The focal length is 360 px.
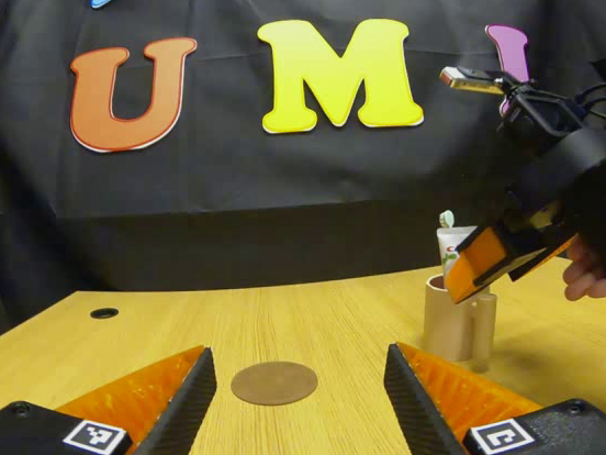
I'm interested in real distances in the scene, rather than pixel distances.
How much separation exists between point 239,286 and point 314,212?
220 mm

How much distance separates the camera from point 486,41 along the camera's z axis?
0.67m

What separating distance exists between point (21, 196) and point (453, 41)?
107.9cm

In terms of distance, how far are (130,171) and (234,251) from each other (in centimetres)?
27.3

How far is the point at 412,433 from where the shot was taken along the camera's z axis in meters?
0.10

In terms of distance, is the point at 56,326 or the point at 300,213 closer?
the point at 56,326

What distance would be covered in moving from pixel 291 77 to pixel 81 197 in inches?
20.15

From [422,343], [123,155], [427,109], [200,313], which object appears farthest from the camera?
[427,109]

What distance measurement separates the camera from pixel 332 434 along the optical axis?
0.24 m

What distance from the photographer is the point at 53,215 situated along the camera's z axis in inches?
23.49

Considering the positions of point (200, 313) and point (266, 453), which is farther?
point (200, 313)

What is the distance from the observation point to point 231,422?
264 mm

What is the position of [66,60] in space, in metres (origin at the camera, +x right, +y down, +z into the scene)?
(-0.545, -0.419, 0.580)

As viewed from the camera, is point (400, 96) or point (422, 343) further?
point (400, 96)

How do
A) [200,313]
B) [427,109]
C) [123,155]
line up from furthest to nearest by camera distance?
[427,109], [123,155], [200,313]

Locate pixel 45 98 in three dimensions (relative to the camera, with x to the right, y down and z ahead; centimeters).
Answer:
(-57.1, -31.1, 57.0)

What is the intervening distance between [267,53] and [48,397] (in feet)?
2.49

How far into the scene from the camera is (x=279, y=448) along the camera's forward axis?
0.23 metres

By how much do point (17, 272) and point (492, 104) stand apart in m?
1.17

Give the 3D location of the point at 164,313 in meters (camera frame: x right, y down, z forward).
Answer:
(-0.229, 0.165, 0.536)

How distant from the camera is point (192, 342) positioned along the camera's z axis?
1.412 feet

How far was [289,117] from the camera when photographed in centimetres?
66.1

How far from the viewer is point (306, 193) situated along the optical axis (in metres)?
0.67
